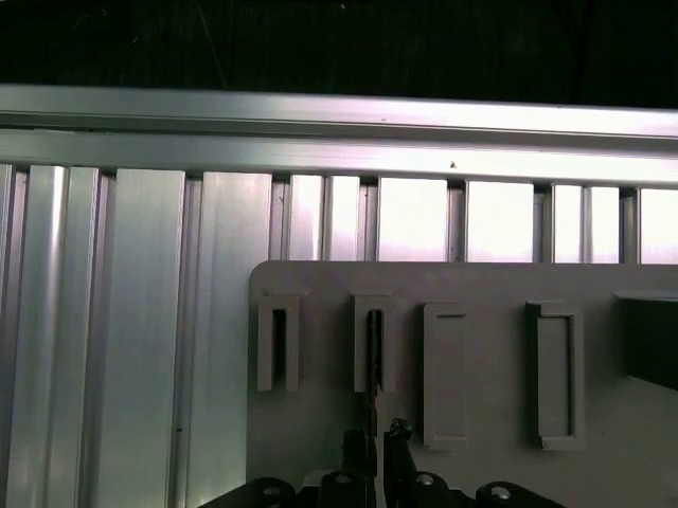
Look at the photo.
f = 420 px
Along the viewing direction, how far away is the spot at (320, 62)? Use cm. Tell me briefly. Answer: Roughly 103.2 cm from the viewpoint.
How far would I have to move to get from the spot at (348, 394) to the spot at (207, 17) in a straight line? Use cm. Tell me briefly. Answer: Close to 112.9 cm.
Report the depth value at the spot at (207, 17). Use cm. Answer in a sentence. Answer: It's about 103.2 cm away.
Distance from the spot at (618, 467) to the spot at (445, 231)? Use cm. Tell me briefly. Answer: Estimated: 12.6 cm.
How far off is the spot at (308, 393) from whoever took this picture? Use cm. Tell me briefly. Answer: 17.8 cm.
